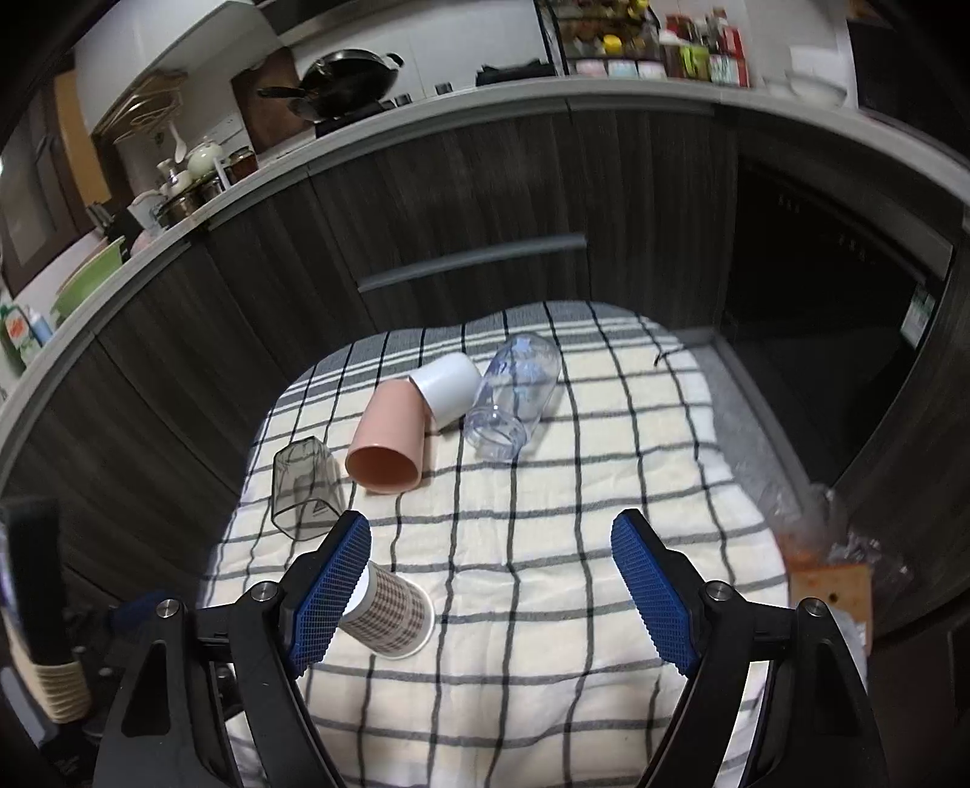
**Where along the depth axis is the pink cup, counting from the camera?
A. 635 mm
B. 372 mm
C. 218 mm
D. 128 mm**
B

**Give the true size of the pink cup along its longest axis.
A. 192 mm
B. 75 mm
C. 47 mm
D. 120 mm**
D

